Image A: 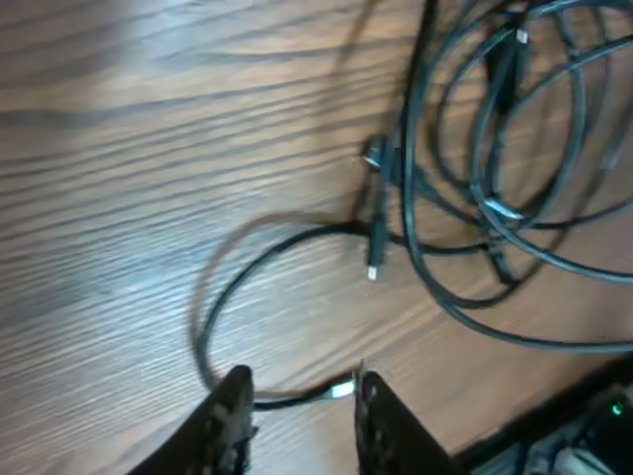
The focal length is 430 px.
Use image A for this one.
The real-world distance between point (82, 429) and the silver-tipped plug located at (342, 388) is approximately 15 centimetres.
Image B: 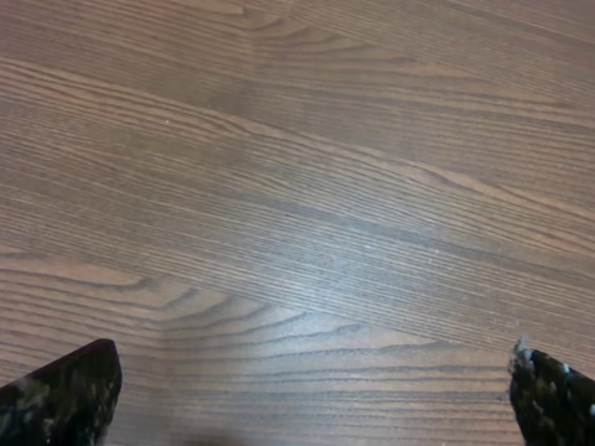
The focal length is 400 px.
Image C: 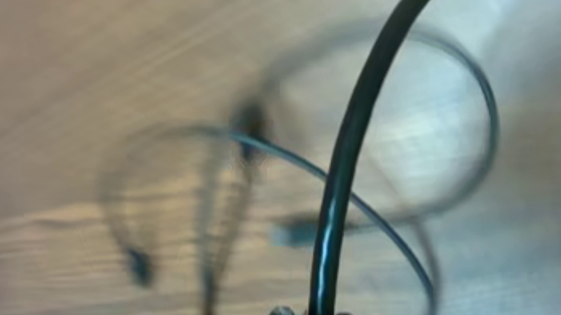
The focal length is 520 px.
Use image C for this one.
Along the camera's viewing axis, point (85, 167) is 36 centimetres out.
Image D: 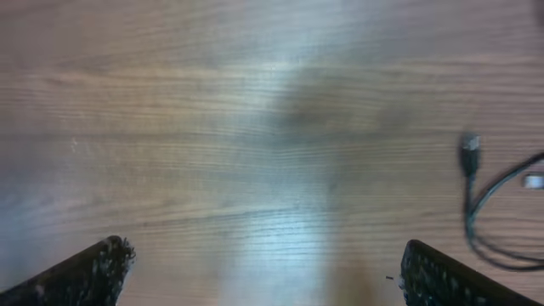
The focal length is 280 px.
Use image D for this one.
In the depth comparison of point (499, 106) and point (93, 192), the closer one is point (499, 106).
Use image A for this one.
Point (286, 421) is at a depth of 27 centimetres.
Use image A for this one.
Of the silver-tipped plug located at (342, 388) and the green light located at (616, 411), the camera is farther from the green light.
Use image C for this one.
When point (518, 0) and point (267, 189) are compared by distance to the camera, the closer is point (518, 0).
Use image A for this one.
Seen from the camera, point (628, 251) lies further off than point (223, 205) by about 17 centimetres.
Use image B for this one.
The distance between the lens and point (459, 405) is 33 centimetres.
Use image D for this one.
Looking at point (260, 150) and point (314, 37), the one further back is point (260, 150).
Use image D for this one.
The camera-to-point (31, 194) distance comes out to 38 centimetres.
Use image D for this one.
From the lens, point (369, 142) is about 29 centimetres away.
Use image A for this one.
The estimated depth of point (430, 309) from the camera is 28 centimetres.
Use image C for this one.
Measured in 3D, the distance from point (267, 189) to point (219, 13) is 10 centimetres.
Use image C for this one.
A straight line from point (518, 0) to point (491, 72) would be 4 centimetres long.
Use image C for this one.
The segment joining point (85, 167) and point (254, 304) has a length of 15 centimetres.
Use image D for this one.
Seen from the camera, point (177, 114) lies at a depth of 32 centimetres.
